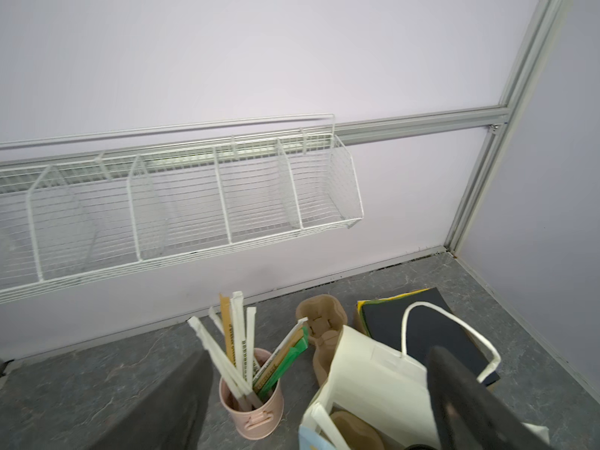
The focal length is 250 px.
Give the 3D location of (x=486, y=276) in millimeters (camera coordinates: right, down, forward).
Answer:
(551, 142, 716)

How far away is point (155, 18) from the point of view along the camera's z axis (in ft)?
1.15

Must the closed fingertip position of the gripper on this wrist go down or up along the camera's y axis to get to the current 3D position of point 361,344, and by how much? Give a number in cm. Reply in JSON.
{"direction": "down", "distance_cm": 8.7}

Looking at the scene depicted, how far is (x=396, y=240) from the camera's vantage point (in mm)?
747

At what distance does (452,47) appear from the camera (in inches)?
18.67

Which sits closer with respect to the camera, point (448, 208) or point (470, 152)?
point (470, 152)

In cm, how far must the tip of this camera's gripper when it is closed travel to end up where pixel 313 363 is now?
44.9

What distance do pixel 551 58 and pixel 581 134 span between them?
0.16 metres

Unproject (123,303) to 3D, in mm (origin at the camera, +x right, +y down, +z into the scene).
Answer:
(-400, 167, 601)

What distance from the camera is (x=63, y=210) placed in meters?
0.46

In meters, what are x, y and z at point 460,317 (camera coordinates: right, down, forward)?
(0.396, 0.211, 0.603)

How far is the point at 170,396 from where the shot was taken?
0.07 m

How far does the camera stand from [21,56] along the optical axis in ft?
1.11

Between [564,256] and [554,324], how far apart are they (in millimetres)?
160

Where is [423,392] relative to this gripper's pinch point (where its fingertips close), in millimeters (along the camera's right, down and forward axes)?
(141, 133, 196)

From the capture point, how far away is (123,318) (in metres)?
0.62

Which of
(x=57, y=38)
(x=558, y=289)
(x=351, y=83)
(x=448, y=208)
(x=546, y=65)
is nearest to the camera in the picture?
(x=57, y=38)

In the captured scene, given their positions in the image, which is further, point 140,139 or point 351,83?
point 351,83

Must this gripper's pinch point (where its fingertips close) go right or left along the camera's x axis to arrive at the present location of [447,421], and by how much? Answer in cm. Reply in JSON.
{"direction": "right", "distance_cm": 4.3}

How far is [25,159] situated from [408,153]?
27.41 inches

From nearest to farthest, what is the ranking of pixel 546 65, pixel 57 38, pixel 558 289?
pixel 57 38
pixel 546 65
pixel 558 289

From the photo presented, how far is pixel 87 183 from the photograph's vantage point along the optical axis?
0.44 meters

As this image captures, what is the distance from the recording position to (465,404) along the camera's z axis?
69mm

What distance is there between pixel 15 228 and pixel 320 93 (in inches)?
22.06

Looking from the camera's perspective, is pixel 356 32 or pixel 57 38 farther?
pixel 356 32

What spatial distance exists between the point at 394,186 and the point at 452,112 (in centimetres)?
19.4

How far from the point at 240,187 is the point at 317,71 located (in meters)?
0.25
